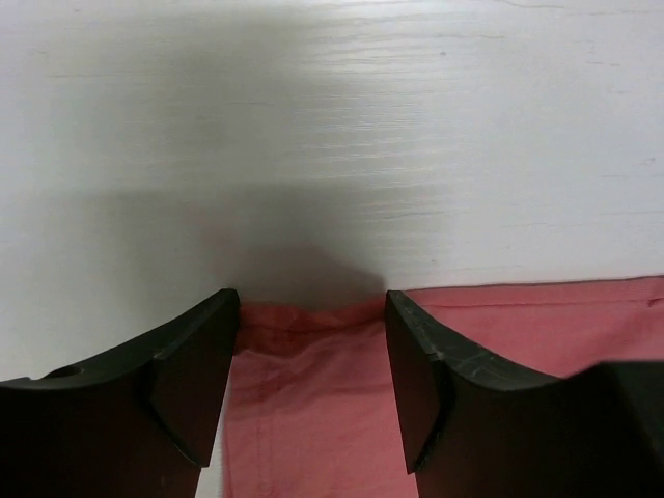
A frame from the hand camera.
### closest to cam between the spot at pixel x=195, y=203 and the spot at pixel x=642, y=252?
the spot at pixel x=195, y=203

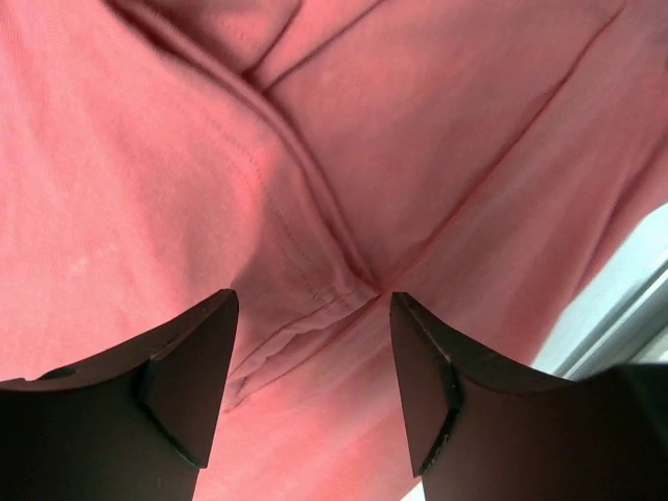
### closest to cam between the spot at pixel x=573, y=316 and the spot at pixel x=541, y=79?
the spot at pixel x=541, y=79

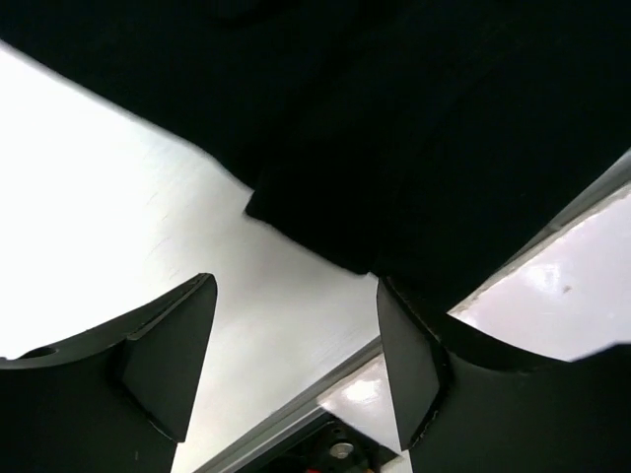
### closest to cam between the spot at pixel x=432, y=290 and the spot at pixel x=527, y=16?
the spot at pixel x=527, y=16

